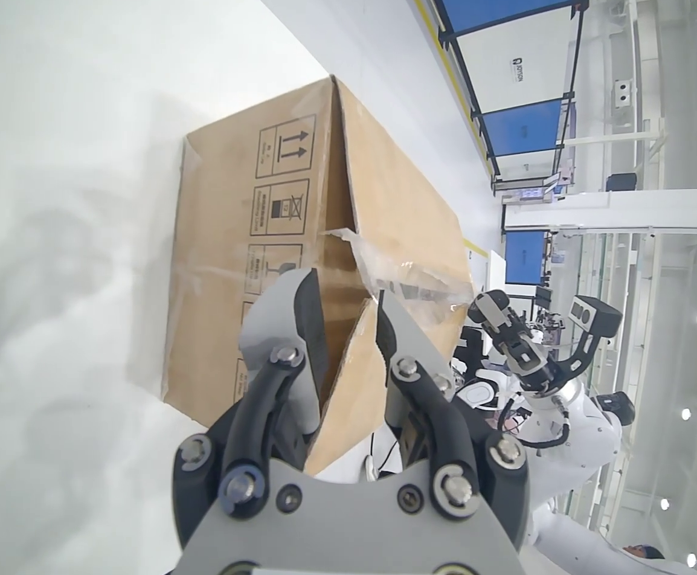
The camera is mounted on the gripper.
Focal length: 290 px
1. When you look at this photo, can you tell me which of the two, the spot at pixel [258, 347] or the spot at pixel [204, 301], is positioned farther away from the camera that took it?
Farther: the spot at pixel [204, 301]
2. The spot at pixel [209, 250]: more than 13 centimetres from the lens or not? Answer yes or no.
Yes.
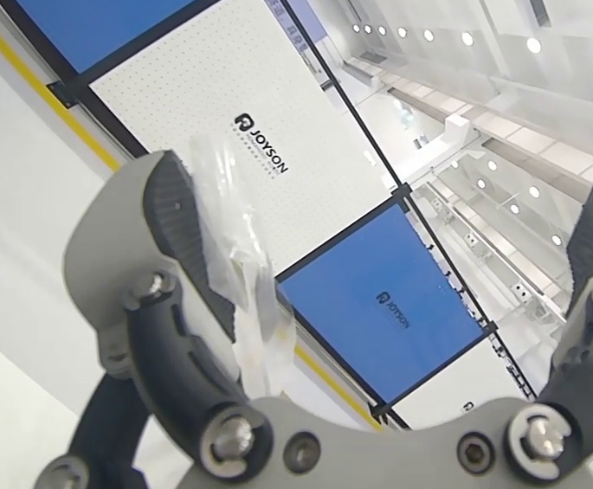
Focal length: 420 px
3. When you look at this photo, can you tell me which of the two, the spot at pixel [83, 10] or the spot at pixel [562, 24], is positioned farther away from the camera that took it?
Farther: the spot at pixel [562, 24]
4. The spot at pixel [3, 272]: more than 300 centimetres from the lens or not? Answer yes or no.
No.
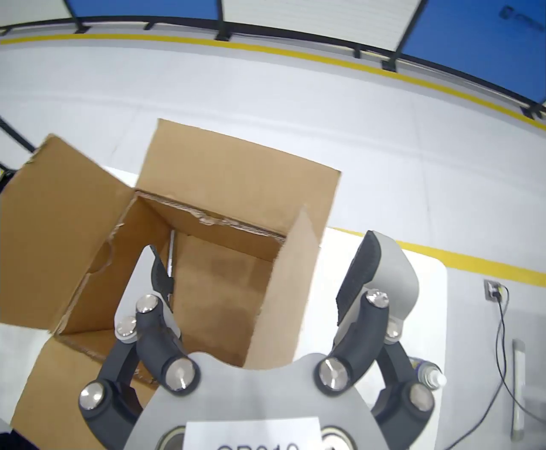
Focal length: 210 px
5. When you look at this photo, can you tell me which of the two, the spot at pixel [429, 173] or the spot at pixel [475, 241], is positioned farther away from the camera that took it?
Farther: the spot at pixel [429, 173]
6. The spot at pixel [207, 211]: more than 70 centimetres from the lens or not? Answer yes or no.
No.
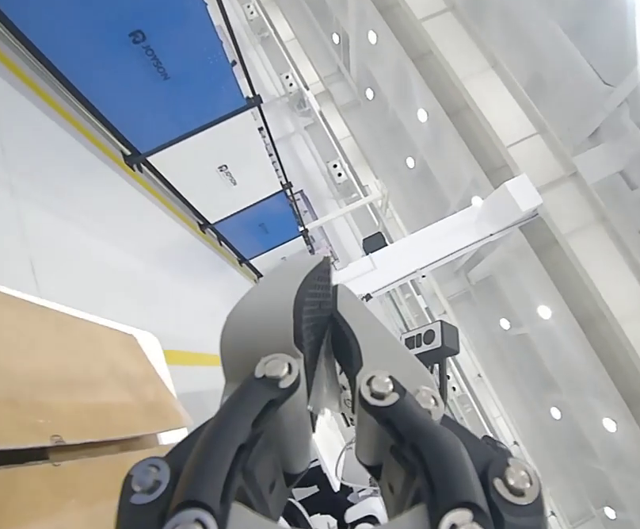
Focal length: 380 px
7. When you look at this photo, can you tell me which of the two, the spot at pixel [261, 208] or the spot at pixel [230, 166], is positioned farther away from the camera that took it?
Farther: the spot at pixel [261, 208]
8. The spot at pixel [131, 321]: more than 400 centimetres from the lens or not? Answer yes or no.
No.
